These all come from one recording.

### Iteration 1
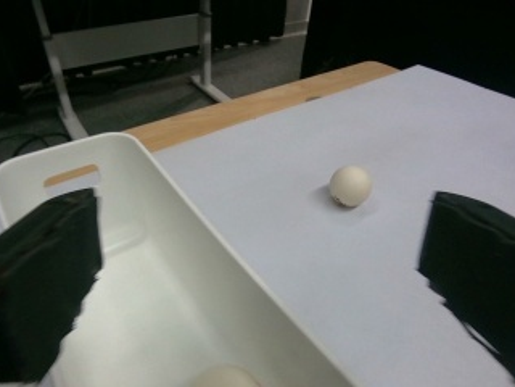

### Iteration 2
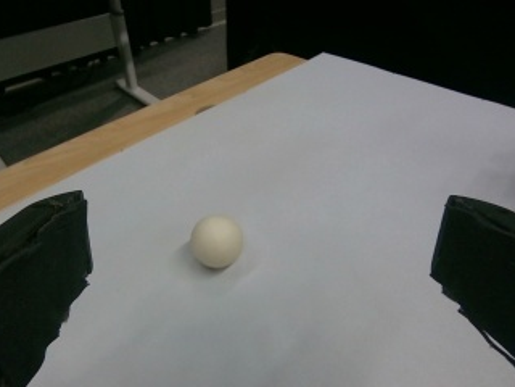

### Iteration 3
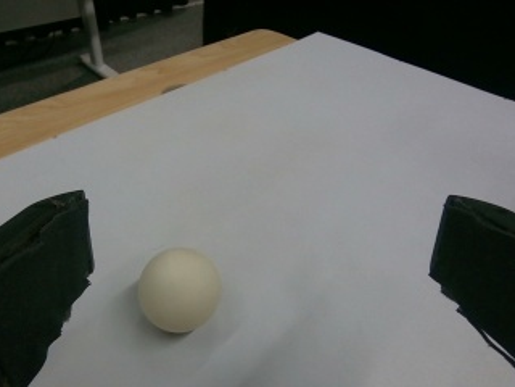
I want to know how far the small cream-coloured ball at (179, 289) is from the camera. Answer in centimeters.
Around 15.2 centimetres

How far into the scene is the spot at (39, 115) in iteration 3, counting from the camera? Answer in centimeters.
Around 32.3 centimetres

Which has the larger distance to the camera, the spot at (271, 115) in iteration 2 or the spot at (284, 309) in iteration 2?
The spot at (271, 115) in iteration 2

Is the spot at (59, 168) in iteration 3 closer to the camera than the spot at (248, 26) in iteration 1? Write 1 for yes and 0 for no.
1

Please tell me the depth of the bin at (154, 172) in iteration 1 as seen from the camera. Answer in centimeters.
Around 23.8 centimetres

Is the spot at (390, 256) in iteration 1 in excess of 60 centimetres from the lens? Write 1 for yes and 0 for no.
0

